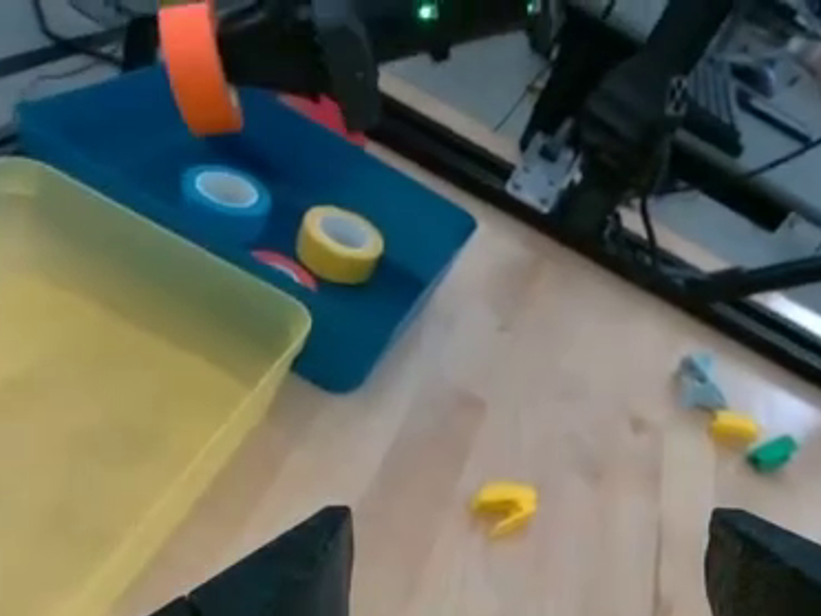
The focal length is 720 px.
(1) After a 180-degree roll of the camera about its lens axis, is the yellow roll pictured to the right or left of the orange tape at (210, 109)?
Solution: left
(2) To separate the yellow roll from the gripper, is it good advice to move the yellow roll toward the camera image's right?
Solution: no
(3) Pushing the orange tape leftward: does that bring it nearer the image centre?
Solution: no
